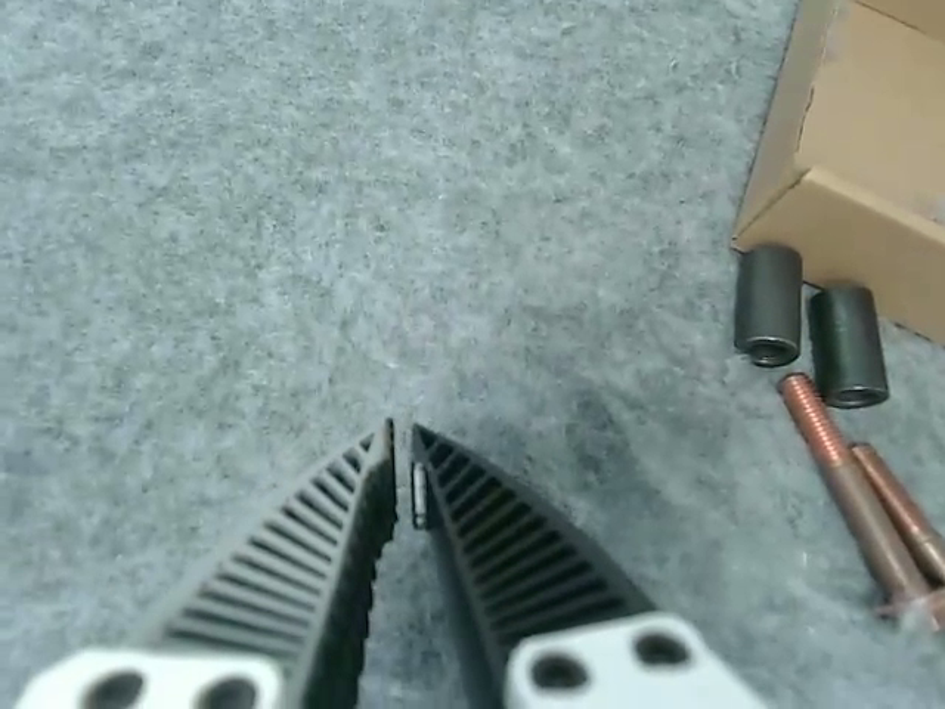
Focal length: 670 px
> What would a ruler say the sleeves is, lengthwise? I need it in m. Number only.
0.038
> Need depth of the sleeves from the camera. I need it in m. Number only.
0.193
